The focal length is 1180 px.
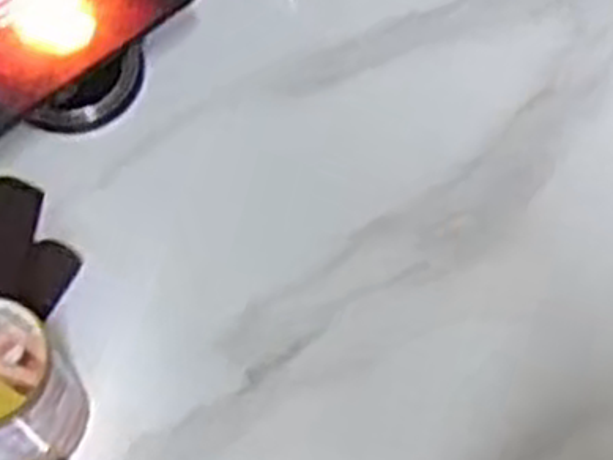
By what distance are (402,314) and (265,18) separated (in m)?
0.227

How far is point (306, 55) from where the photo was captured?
30.79 inches

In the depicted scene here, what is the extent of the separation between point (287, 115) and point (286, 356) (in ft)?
0.564

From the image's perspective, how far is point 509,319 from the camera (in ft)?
2.336

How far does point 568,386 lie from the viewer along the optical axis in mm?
705

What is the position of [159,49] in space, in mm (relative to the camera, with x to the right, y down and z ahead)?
(-95, -117, 773)

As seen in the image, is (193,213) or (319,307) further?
(193,213)

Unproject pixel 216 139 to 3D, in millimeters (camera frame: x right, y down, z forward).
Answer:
(-59, -60, 782)

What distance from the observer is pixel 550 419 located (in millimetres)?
701

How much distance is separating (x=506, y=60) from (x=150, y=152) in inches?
9.44

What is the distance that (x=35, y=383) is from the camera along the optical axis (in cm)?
60.3

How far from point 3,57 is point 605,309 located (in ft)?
1.277

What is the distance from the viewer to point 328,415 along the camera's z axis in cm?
69.0

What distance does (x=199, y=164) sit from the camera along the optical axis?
784 mm

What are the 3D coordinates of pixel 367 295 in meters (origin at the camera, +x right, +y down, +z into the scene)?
(0.037, 0.039, 0.708)

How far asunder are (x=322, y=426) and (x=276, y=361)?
46 millimetres

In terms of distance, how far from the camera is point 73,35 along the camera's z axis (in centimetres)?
70.9

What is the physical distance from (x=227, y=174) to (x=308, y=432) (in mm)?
191

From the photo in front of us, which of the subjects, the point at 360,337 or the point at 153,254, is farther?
the point at 153,254

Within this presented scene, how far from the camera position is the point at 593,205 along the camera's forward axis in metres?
0.726

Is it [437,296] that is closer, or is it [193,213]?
[437,296]
